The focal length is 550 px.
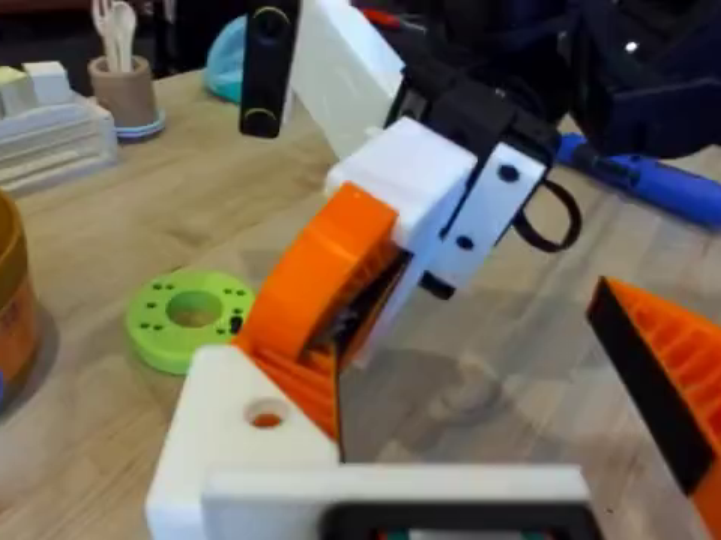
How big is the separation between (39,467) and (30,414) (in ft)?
0.119

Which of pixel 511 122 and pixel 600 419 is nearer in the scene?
pixel 511 122

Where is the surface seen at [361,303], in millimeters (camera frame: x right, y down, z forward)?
(0, 11, 185)

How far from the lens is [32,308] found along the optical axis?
0.994ft

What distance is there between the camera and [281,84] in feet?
1.009

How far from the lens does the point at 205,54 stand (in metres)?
2.605

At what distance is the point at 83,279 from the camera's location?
0.396 metres

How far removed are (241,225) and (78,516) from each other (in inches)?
10.65

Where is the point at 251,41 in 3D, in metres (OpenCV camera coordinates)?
(-0.059, -0.123, 0.294)

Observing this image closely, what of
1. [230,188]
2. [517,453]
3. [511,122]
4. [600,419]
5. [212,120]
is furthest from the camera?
[212,120]

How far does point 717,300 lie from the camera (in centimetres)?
50.3

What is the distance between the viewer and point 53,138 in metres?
0.477

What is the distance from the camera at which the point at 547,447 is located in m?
0.346

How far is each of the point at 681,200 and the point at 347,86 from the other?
491 mm

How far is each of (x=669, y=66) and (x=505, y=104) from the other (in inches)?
4.72

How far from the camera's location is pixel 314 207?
522 mm

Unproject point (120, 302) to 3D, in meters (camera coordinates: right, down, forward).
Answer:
(-0.172, 0.023, 0.384)

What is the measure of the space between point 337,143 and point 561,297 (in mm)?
284

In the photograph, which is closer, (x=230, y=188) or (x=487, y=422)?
(x=487, y=422)

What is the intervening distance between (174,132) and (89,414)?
37.4 centimetres

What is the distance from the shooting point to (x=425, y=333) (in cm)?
40.9

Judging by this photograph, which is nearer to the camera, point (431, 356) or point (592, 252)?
point (431, 356)

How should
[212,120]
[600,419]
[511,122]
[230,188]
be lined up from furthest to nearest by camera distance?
1. [212,120]
2. [230,188]
3. [600,419]
4. [511,122]
